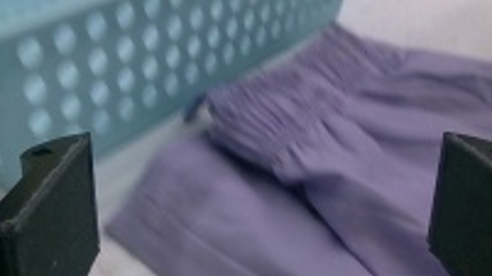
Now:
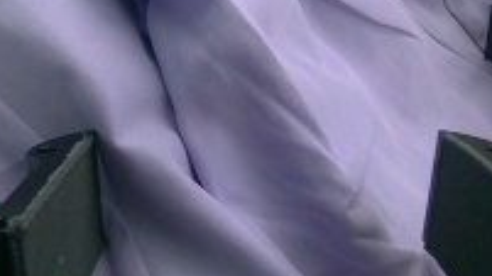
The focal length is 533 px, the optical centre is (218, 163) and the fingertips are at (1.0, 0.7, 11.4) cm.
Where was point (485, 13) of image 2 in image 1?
out of view
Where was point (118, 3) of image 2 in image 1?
[291, 197]
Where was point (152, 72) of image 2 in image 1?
[321, 225]
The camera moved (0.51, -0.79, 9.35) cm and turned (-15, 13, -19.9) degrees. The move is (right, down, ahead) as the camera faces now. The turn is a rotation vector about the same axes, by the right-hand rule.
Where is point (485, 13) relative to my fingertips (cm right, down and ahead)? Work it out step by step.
Same point in image 1: out of view, so can't triangulate
Depth by eye ≈ 20.6 cm
Right of the camera = (x − centre x) × depth / focal length = (485 − 218) × 20.6 / 533 = 10.3 cm
Down from the camera = (y − centre y) × depth / focal length = (13 − 163) × 20.6 / 533 = -5.8 cm
Offset = (right, down, depth) − fingertips = (10.3, -5.8, 20.6) − (1.0, 0.7, 11.4) = (9.3, -6.5, 9.2) cm
Between the fingers? no
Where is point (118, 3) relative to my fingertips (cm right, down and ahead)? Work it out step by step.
Same point in image 1: (291, 197)
Lens distortion: small
With the camera's turn undone = (291, 197) rotated by (15, -13, 19.9) degrees = (180, 61)
Disparity in x = 180 − 118 = 62 px
Pixels from centre = 180 − 218 = -38 px
Depth = (focal length × move right − pixels from centre × move ahead) / disparity = (533 × 0.51 − (-38) × 9.35) / 62 = (271.83 − (-355.3)) / 62 = 627.13 / 62 = 10.1 cm
Right of the camera = (x − centre x) × depth / focal length = (118 − 218) × 10.1 / 533 = -1.9 cm
Down from the camera = (y − centre y) × depth / focal length = (3 − 163) × 10.1 / 533 = -3.0 cm
Offset = (right, down, depth) − fingertips = (-1.9, -3.0, 10.1) − (1.0, 0.7, 11.4) = (-2.9, -3.7, -1.3) cm
Between the fingers? no
